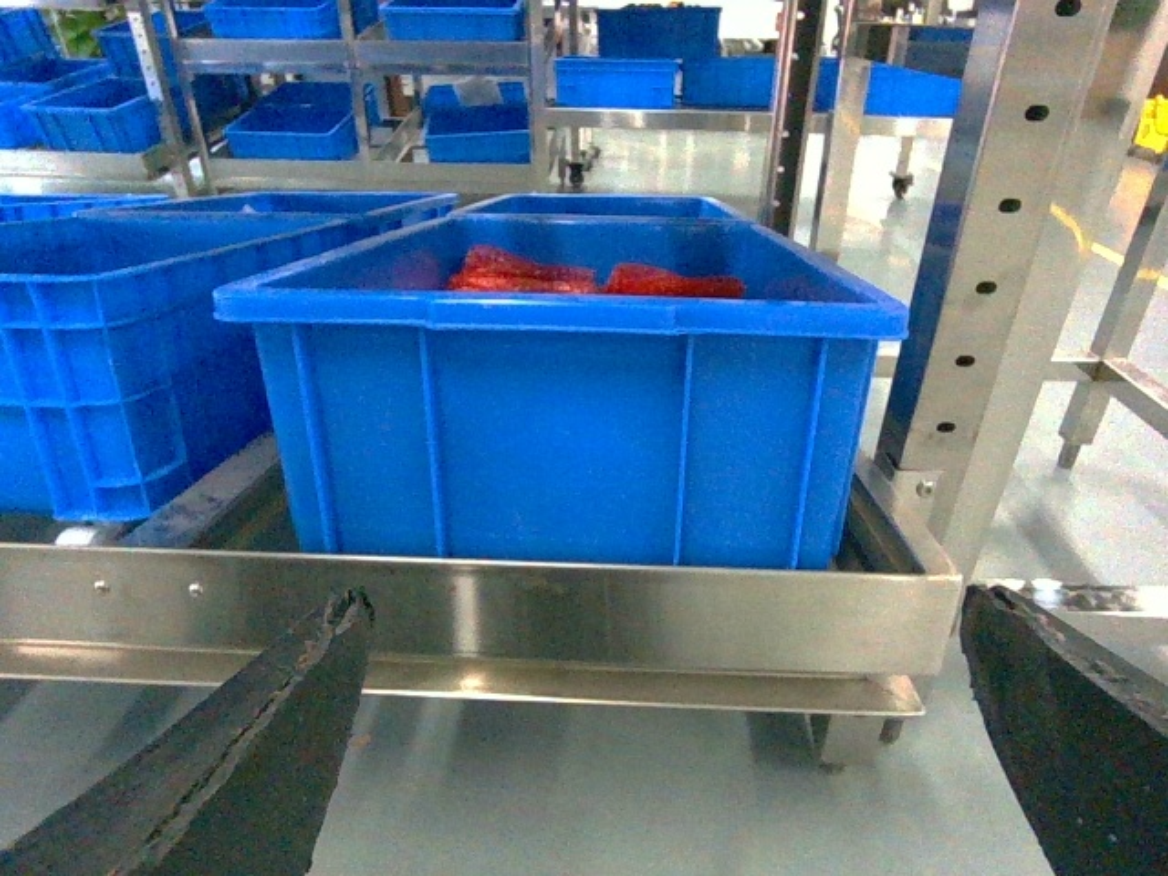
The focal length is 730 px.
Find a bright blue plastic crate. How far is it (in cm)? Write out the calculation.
Location: (457, 424)
Edge pixels: (264, 378), (866, 398)
Apparent size = sqrt((866 - 264)^2 + (398 - 378)^2) = 602 px
Actual size: about 32.7 cm
Depth = focal length * actual size / apparent size = 730 * 32.7 / 602 = 39.7 cm
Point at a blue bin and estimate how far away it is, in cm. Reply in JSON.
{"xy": [135, 391], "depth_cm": 46.7}
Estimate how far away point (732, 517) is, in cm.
42.4
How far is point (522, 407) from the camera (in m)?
0.397
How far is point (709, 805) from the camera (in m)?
0.706
